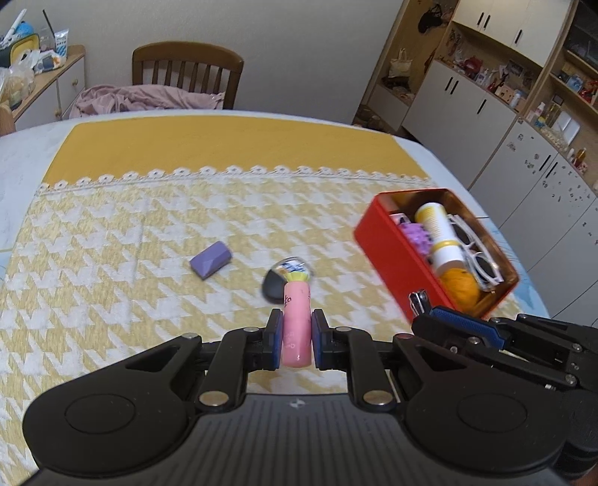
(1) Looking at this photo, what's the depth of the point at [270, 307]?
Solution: about 25.2 centimeters
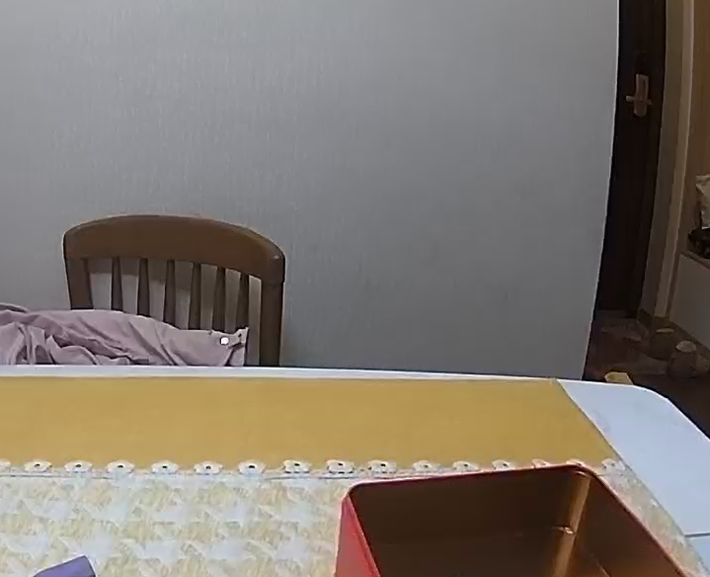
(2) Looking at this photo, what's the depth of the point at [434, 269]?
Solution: about 145.9 centimeters
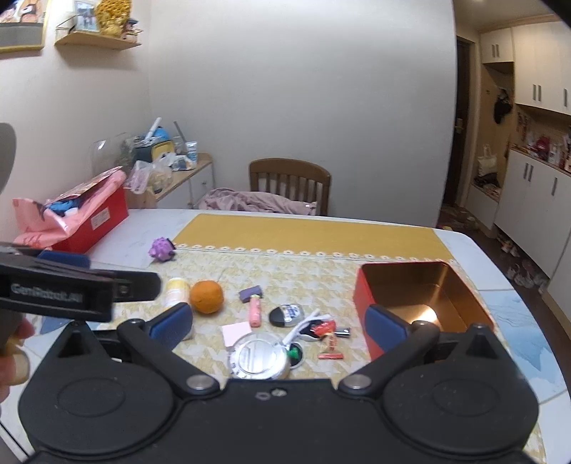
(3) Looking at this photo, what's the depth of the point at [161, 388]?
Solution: about 5.0 centimeters
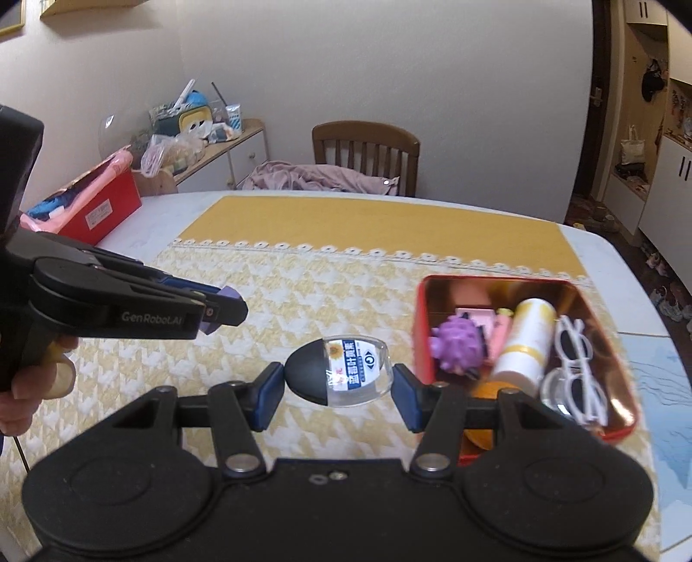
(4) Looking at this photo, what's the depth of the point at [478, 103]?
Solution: about 93.0 centimeters
